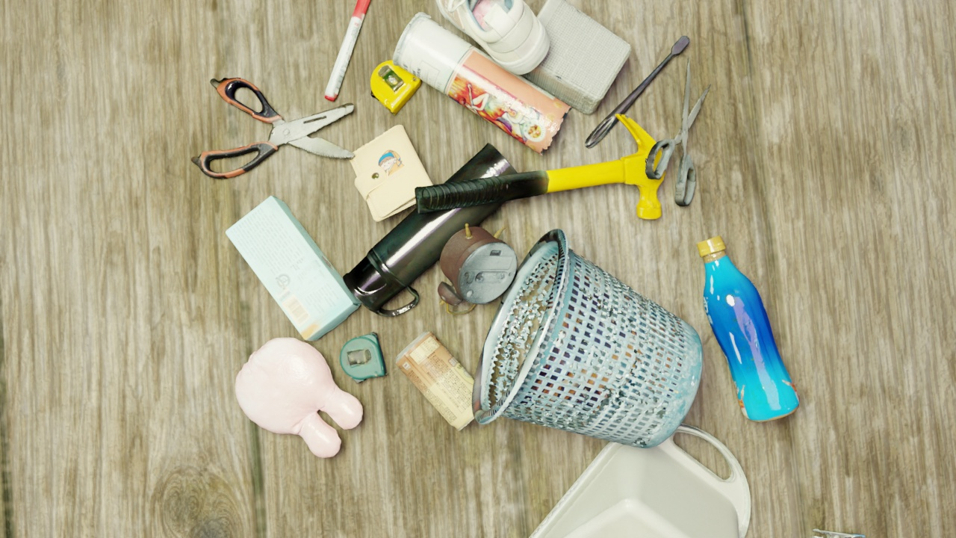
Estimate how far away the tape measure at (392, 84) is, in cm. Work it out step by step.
Edges: (374, 68), (409, 99)
Real size across the view ~ 5.9 cm
Size in pixels = sqrt((409 - 374)**2 + (99 - 68)**2) = 47 px
Focal length ~ 690 px
Distance from the camera = focal length * real size / size in pixels = 690 * 5.9 / 47 = 86.6 cm
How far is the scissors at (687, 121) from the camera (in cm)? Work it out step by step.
Edges: (690, 71), (674, 198)
Real size across the view ~ 15.3 cm
Size in pixels = sqrt((690 - 674)**2 + (198 - 71)**2) = 128 px
Distance from the camera = focal length * real size / size in pixels = 690 * 15.3 / 128 = 82.5 cm
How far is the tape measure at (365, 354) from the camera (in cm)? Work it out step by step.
Edges: (355, 337), (367, 379)
Real size across the view ~ 5.4 cm
Size in pixels = sqrt((367 - 355)**2 + (379 - 337)**2) = 44 px
Distance from the camera = focal length * real size / size in pixels = 690 * 5.4 / 44 = 84.7 cm
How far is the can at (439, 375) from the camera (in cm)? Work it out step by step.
Edges: (407, 345), (474, 419)
Real size across the view ~ 12.1 cm
Size in pixels = sqrt((474 - 407)**2 + (419 - 345)**2) = 100 px
Distance from the camera = focal length * real size / size in pixels = 690 * 12.1 / 100 = 83.5 cm
